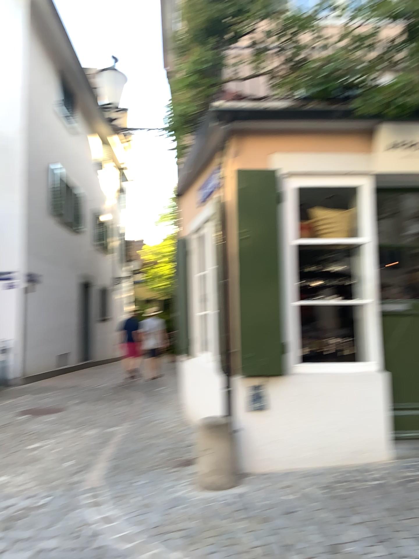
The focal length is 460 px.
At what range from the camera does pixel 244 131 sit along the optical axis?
398 cm

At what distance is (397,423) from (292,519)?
1848 millimetres

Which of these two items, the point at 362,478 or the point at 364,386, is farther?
the point at 364,386

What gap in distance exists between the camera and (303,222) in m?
4.07

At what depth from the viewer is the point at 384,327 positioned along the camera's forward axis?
164 inches

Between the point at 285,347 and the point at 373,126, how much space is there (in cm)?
198

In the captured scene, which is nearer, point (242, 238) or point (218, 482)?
point (218, 482)

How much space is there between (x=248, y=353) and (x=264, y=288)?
0.54 metres

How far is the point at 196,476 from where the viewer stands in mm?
3418

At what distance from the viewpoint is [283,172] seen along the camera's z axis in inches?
154

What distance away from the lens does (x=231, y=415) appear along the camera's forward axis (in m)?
3.78

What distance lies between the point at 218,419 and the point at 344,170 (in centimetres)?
231

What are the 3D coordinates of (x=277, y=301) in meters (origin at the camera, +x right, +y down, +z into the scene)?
(0.55, 0.22, 3.72)

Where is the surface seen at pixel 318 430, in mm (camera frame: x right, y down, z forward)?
(883, 1257, 3727)

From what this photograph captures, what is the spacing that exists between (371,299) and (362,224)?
636 millimetres

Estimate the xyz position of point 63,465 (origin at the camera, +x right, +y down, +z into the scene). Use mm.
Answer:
(-1305, 1720, 4172)

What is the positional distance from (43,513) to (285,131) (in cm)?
343

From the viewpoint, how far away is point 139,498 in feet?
10.7

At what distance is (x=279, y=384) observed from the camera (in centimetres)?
375

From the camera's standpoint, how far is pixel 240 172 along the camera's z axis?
3867 mm
